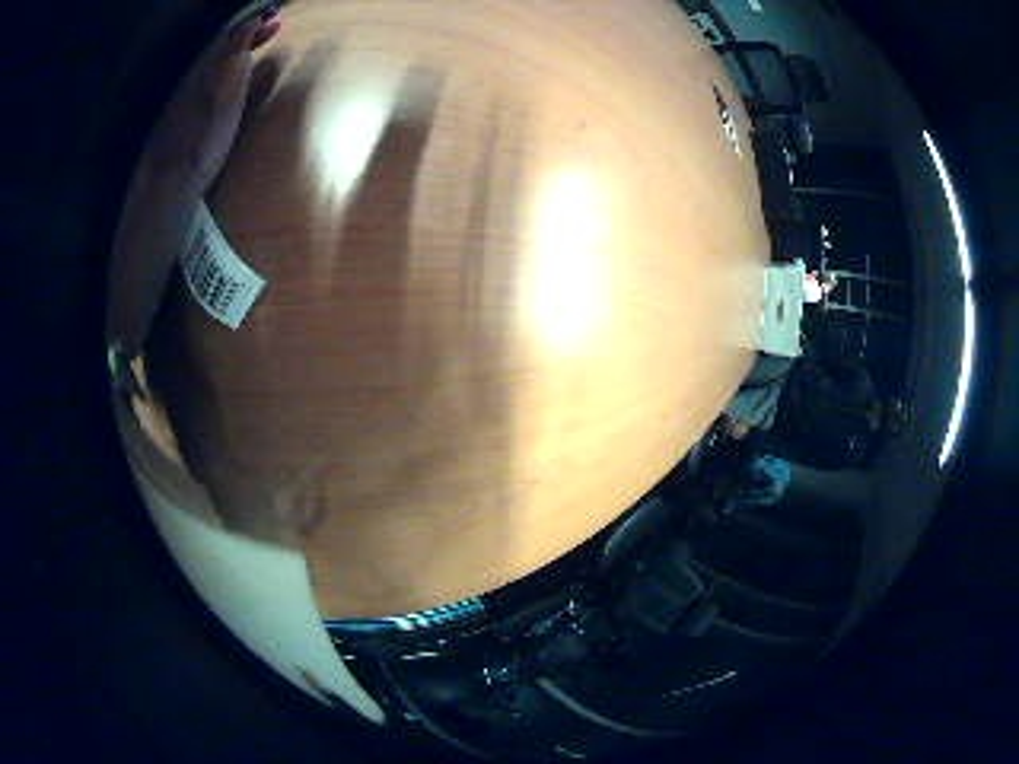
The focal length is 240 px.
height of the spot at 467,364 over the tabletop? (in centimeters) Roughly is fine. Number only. 0
